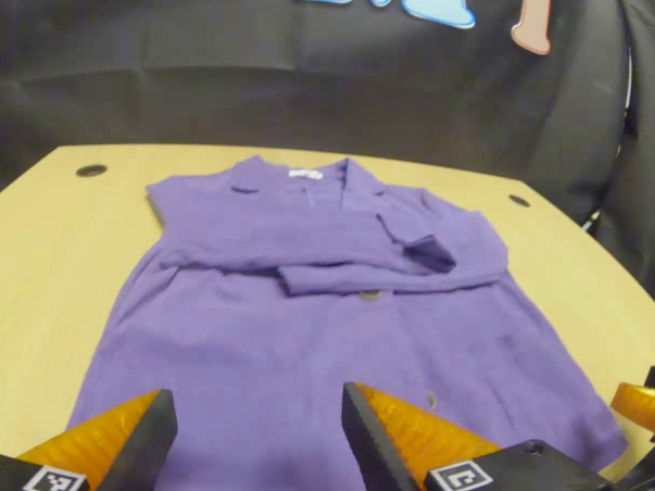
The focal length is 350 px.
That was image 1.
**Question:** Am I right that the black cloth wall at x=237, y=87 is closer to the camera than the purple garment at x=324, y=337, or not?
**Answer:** no

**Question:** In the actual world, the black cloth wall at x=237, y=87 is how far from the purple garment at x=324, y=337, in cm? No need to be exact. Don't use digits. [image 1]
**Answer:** fifty-eight centimetres

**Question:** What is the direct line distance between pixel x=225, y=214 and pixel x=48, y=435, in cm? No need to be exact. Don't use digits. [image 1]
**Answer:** thirty-four centimetres

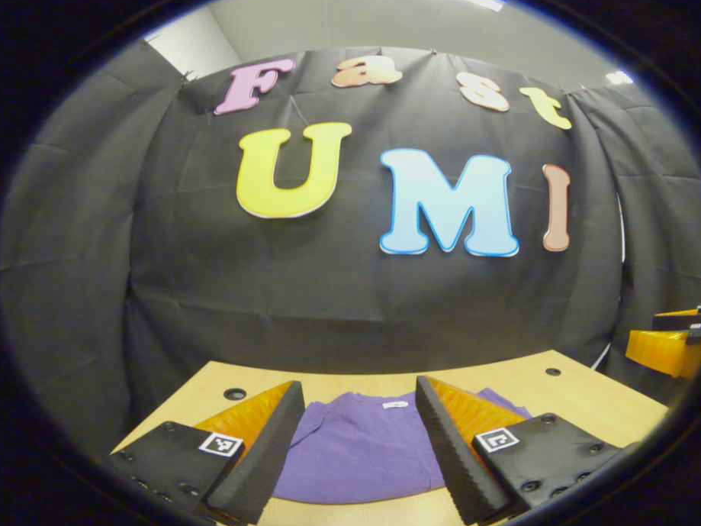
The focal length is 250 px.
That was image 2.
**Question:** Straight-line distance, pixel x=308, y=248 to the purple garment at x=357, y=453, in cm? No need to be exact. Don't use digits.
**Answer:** fifty-two centimetres

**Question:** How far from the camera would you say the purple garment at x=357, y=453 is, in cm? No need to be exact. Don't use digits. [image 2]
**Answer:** twenty-eight centimetres

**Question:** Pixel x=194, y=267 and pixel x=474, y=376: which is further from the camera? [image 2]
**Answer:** pixel x=194, y=267

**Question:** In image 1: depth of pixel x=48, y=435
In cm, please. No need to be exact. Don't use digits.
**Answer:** fifteen centimetres

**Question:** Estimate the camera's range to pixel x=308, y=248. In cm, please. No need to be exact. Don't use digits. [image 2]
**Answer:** sixty centimetres

